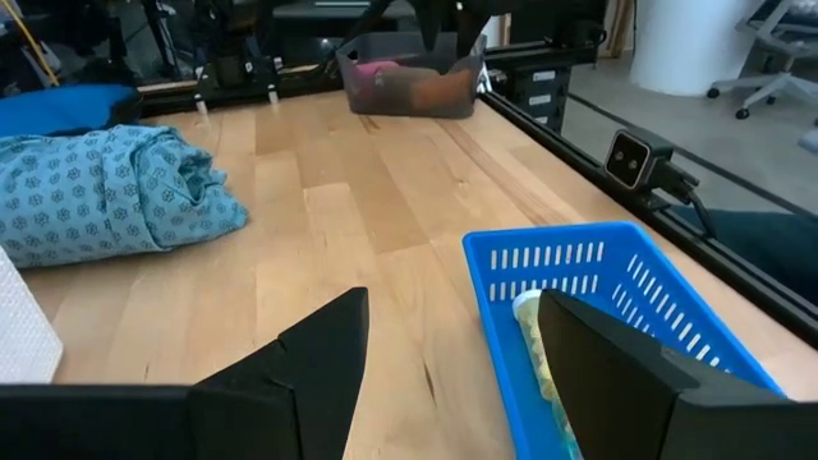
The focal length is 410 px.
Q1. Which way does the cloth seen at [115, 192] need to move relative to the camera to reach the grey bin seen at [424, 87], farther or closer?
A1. Farther

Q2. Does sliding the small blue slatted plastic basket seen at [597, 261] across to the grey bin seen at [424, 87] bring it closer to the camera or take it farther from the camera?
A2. Farther

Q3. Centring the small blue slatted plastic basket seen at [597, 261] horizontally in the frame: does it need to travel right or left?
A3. Left

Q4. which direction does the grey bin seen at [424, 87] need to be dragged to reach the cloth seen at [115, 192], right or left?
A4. Left

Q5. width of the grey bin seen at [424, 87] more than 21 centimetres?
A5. Nope

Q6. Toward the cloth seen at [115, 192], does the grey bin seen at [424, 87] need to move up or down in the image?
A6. Down

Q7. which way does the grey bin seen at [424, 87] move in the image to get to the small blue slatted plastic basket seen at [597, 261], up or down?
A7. Down

